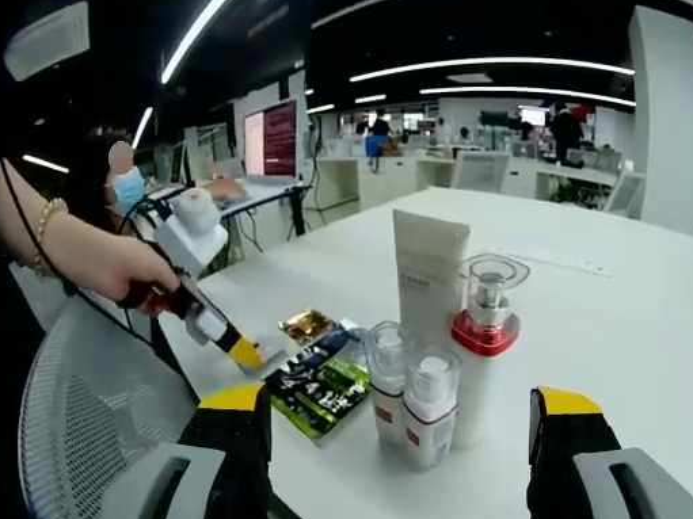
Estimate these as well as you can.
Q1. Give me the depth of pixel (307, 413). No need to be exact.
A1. 25 centimetres

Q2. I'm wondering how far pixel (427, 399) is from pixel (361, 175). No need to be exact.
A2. 323 centimetres

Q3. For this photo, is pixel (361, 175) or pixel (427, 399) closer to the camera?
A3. pixel (427, 399)

